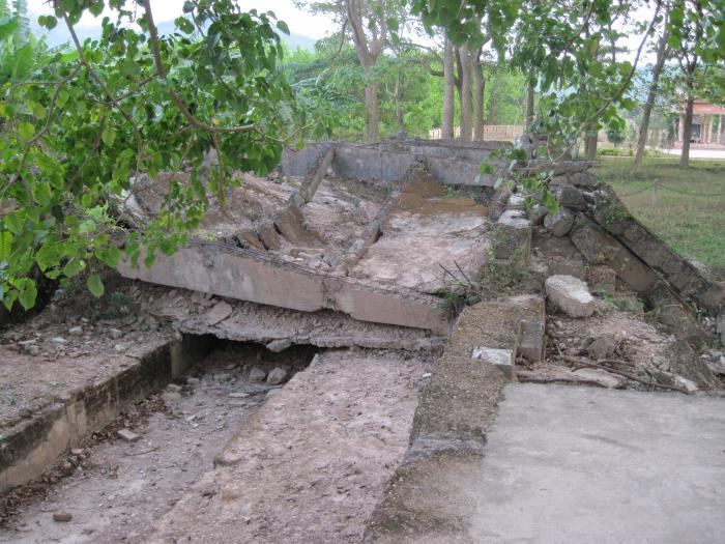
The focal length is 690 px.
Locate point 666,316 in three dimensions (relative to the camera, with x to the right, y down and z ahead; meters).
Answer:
(3.39, 0.50, 7.66)

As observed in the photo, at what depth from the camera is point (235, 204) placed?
11078 millimetres

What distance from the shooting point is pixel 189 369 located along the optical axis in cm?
838

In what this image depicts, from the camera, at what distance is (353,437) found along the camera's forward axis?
17.9 feet

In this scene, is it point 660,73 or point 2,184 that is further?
point 660,73

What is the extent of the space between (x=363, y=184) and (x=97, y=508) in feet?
30.7

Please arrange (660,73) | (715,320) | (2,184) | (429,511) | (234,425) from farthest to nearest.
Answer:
(660,73) > (715,320) > (234,425) > (2,184) > (429,511)

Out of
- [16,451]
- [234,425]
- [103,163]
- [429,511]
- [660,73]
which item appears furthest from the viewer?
[660,73]

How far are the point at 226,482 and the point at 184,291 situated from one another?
4.05 m

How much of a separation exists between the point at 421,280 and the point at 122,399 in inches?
139

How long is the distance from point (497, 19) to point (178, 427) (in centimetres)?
517

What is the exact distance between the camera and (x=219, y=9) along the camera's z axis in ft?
10.5

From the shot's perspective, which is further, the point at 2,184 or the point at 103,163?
the point at 103,163

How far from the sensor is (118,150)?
3898mm

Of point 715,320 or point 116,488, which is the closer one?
point 116,488

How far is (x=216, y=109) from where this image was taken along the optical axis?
411cm

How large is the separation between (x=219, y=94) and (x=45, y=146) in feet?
4.00

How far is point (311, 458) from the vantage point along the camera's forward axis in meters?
5.17

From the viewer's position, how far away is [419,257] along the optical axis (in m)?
8.86

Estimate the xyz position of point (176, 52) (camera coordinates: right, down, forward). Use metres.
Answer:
(-1.06, -1.26, 3.93)

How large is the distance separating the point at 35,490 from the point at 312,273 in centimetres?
346

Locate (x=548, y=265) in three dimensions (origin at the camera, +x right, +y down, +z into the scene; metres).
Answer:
(2.03, -0.07, 7.49)

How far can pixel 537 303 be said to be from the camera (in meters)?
6.23
